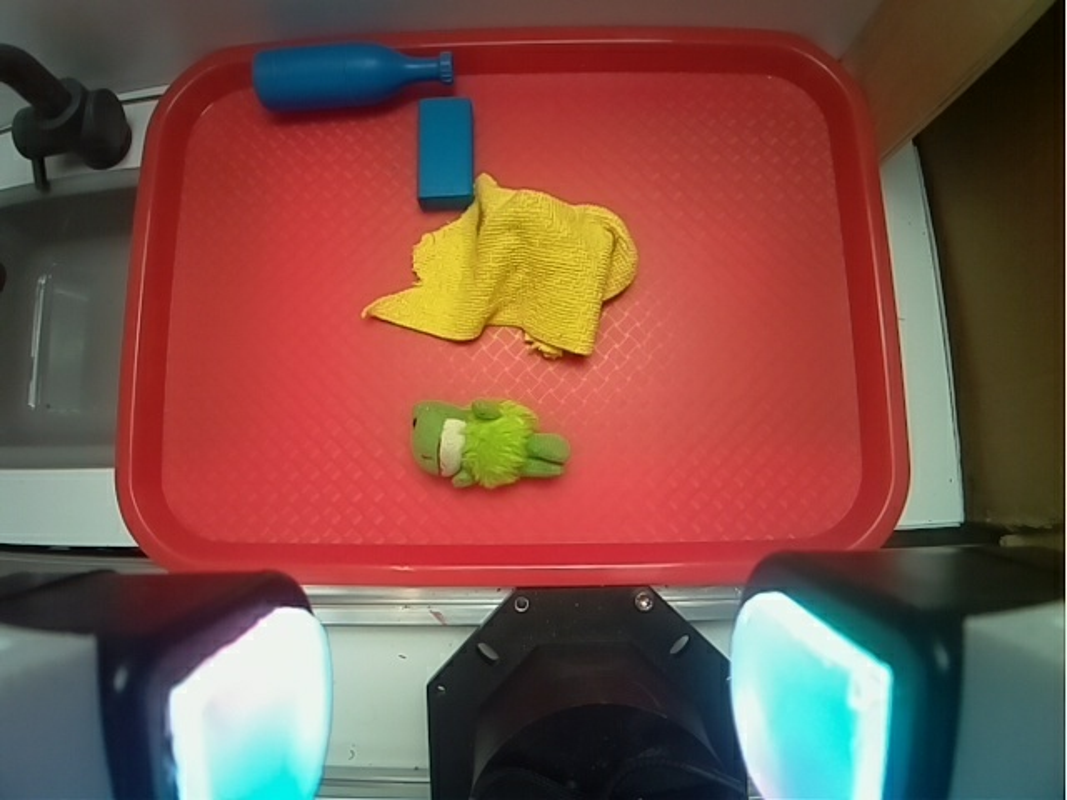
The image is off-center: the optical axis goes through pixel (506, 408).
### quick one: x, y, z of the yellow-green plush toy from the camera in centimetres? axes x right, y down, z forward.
(-1.1, 1.8, 28.2)

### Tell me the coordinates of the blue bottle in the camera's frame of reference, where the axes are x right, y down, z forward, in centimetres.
(-9.3, -18.8, 30.2)

